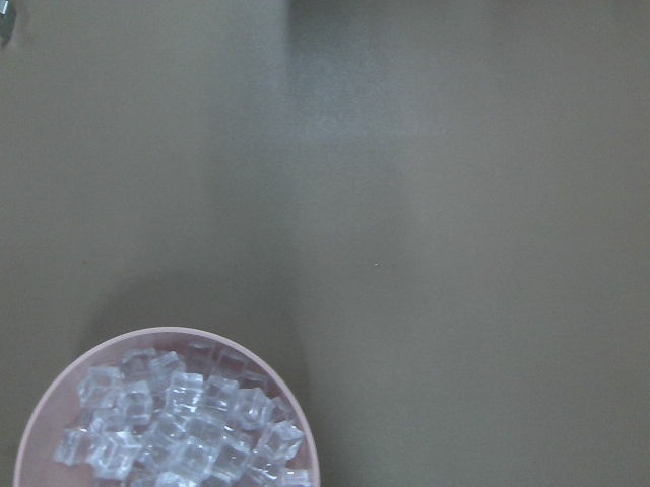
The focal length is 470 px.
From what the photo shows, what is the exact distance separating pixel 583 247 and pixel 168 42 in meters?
0.420

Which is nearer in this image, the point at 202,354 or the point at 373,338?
the point at 202,354

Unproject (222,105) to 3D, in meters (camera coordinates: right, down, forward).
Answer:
(-0.095, -0.126, 0.433)

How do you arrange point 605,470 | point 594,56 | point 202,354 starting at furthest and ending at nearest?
point 594,56
point 605,470
point 202,354

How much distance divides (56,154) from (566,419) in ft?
1.655

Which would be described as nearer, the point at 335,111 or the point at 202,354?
the point at 202,354

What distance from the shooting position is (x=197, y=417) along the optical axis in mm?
330

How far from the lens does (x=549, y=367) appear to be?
1.296 feet

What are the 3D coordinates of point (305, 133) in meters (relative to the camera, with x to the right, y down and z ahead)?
(-0.019, -0.099, 0.427)

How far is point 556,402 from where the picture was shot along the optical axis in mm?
392

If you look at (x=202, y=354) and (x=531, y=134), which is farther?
(x=531, y=134)

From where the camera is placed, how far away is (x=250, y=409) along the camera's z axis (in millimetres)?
332

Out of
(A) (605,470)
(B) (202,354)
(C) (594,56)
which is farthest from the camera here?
(C) (594,56)

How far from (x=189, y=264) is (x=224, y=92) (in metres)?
0.161

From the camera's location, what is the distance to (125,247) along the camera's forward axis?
419 millimetres

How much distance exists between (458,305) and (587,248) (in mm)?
123

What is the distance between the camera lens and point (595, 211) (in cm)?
41.0

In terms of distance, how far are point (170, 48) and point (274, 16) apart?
103 millimetres

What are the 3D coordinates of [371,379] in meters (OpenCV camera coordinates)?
(0.038, 0.117, 0.398)

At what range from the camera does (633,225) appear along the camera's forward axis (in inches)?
16.05

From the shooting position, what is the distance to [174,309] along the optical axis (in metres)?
0.411

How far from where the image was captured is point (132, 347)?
33.9cm

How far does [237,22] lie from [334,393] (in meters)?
0.350
